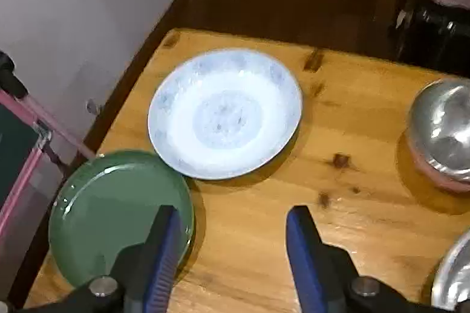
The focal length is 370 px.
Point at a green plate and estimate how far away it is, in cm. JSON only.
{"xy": [104, 217], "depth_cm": 37.6}
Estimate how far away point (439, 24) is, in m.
0.815
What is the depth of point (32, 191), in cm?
100.9
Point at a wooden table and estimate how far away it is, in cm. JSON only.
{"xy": [364, 205], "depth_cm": 34.4}
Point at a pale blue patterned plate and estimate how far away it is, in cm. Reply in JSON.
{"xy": [225, 115], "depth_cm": 42.7}
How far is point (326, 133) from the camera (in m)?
0.397
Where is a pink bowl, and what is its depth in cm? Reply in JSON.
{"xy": [461, 136], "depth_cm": 32.6}
